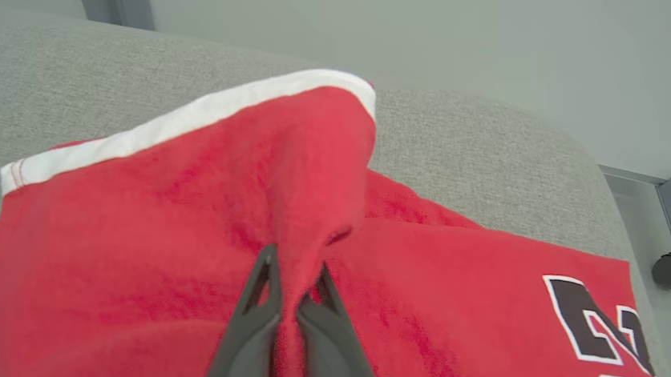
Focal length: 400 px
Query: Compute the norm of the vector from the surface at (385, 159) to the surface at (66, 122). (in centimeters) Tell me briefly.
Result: Measured in 3D, the distance from the surface at (385, 159) to the surface at (66, 122) is 20.6 centimeters.
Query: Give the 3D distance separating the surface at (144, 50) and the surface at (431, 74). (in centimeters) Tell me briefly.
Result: From the surface at (144, 50) to the surface at (431, 74) it is 44.5 centimeters.
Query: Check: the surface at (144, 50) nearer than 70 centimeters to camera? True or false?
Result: true
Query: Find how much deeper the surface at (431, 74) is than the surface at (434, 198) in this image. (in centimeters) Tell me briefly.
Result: The front-to-back separation from the surface at (434, 198) back to the surface at (431, 74) is 36.4 centimeters.
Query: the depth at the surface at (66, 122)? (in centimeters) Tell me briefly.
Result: The distance between the lens and the surface at (66, 122) is 22.7 centimeters.
